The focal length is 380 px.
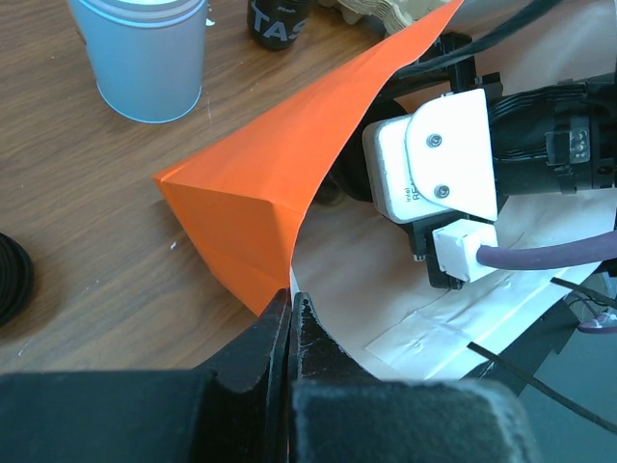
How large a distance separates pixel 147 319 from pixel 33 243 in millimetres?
122

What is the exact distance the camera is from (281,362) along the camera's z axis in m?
0.08

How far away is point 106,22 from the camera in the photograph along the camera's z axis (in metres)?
0.27

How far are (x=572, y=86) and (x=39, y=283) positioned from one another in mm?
412

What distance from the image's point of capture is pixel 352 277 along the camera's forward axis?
0.37 metres

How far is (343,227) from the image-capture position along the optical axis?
400 millimetres

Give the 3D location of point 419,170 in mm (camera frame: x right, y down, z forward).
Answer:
(40, -25, 144)

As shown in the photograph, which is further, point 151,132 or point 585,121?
point 151,132

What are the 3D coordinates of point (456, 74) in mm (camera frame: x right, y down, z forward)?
(76, -86, 200)

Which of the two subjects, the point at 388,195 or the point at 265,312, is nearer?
the point at 265,312

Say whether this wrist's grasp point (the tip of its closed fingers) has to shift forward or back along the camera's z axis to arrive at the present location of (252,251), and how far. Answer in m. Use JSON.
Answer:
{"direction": "forward", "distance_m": 0.020}

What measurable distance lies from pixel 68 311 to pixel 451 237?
0.34 metres

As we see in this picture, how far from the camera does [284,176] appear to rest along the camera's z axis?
0.14 m

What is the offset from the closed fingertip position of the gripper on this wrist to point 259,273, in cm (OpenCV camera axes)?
(-1.7, -0.7, 2.5)

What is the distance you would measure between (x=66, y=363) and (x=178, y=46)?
28.6cm

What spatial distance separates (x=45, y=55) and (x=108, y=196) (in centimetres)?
16.5

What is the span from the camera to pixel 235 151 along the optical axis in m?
0.18

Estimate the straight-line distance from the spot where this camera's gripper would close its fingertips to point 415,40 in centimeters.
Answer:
11.5

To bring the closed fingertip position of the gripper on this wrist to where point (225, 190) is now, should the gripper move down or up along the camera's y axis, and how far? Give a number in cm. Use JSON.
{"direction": "up", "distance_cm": 4.3}

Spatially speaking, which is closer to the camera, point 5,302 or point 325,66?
point 5,302

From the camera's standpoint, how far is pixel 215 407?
4.0 cm

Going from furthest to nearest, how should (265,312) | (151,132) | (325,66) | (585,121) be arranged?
(325,66)
(151,132)
(585,121)
(265,312)

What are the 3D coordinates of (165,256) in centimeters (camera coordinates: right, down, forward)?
(-14.7, 2.1, 36.8)

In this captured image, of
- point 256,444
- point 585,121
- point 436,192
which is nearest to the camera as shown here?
point 256,444

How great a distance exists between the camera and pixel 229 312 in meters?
0.37

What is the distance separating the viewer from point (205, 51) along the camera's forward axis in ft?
1.45
